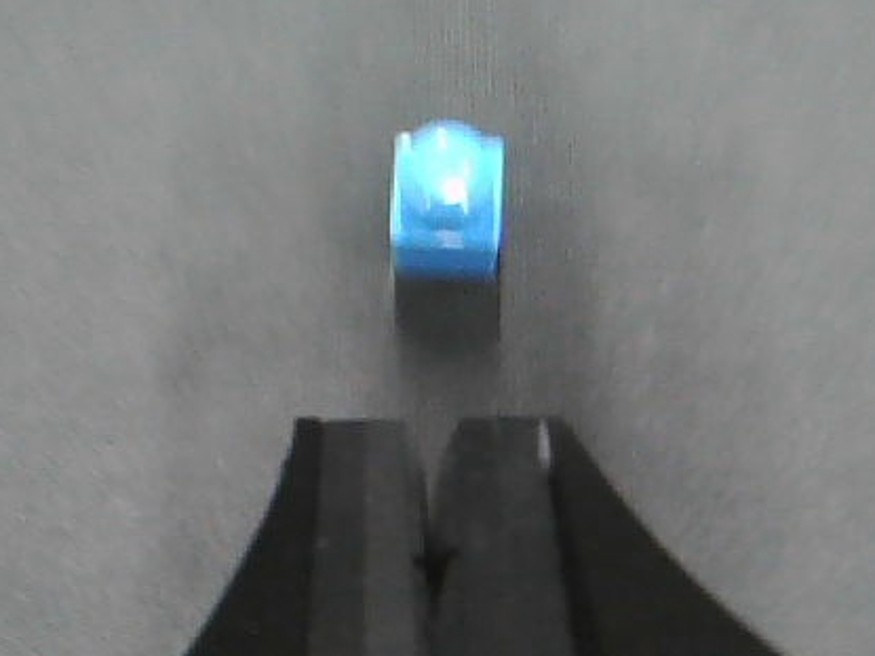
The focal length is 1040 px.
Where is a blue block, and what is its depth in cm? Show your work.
Position in the image: (445, 226)
Edge pixels: (391, 200), (502, 200)
Size in the image = 502 - 391 = 111 px
Physical size: about 3.1 cm
Depth = focal length * physical size / size in the image = 1040 * 3.1 / 111 = 29.0 cm
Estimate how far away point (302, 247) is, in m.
0.328
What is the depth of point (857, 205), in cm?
33.6
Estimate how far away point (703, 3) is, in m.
0.354
